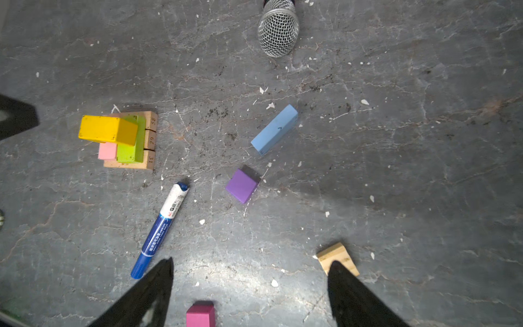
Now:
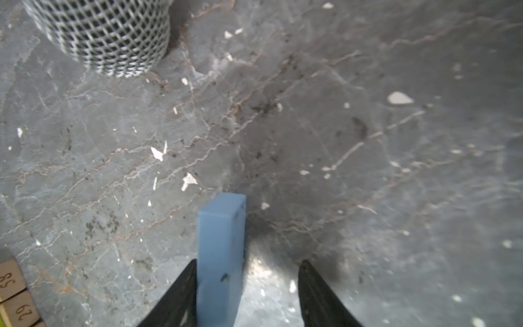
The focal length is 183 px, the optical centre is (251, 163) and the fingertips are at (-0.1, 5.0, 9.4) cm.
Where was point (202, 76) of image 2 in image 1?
[294, 68]
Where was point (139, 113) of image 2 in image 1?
[261, 72]
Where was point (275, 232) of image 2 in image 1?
[301, 138]
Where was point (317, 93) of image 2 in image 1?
[336, 90]
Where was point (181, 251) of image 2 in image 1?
[253, 135]
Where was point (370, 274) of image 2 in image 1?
[334, 166]
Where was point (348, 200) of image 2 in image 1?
[335, 133]
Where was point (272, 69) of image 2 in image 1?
[322, 76]
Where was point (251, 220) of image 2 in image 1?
[292, 130]
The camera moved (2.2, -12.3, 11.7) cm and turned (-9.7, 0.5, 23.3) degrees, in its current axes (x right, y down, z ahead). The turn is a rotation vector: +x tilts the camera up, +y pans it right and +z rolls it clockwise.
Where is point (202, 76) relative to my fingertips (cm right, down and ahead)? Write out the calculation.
Match in image 1: (294, 68)
Lens distortion: small, but non-square pixels can throw off triangulation
Estimated depth: about 9.7 cm
Right of the camera: about -2.6 cm
Down from the camera: about -4.4 cm
From the fingertips = (right, down, depth) - fingertips = (-2.6, -4.4, 9.7) - (-0.1, 5.0, 9.4) = (-2.5, -9.4, 0.3) cm
Between the fingers? no
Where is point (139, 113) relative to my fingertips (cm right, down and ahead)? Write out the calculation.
Match in image 1: (261, 72)
Lens distortion: small, but non-square pixels can throw off triangulation
Estimated depth: about 10.8 cm
Right of the camera: about -6.6 cm
Down from the camera: about -2.8 cm
From the fingertips = (right, down, depth) - fingertips = (-6.6, -2.8, 10.8) - (-0.1, 5.0, 9.4) = (-6.5, -7.8, 1.4) cm
Between the fingers? no
